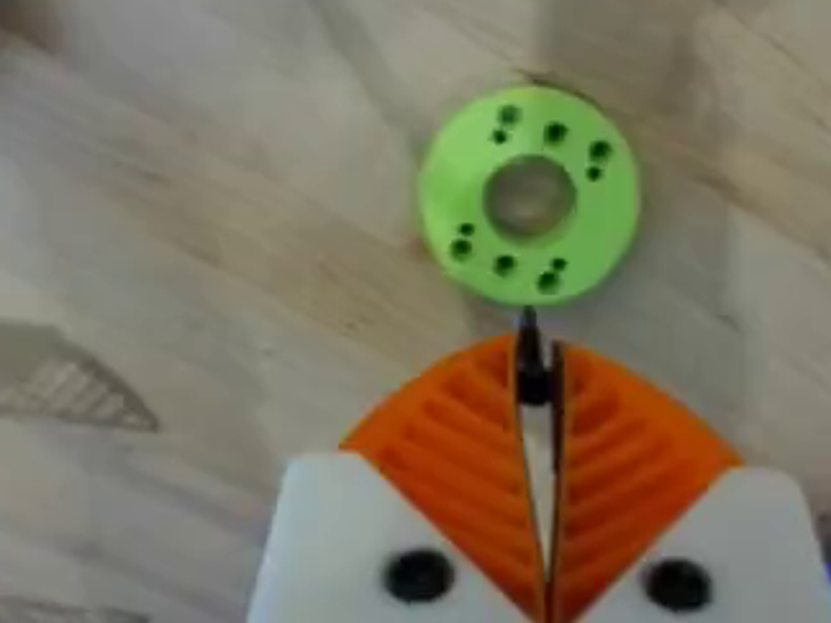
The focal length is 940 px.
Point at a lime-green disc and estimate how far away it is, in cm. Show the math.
Position in the image: (532, 129)
Opposite edges: (419, 194), (637, 194)
Apparent span = 637 - 419 = 218 px
Real span ~ 8.7 cm
Depth = focal length * real span / apparent span = 940 * 8.7 / 218 = 37.5 cm
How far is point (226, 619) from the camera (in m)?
0.452
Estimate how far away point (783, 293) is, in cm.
41.5
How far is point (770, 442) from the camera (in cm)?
43.9
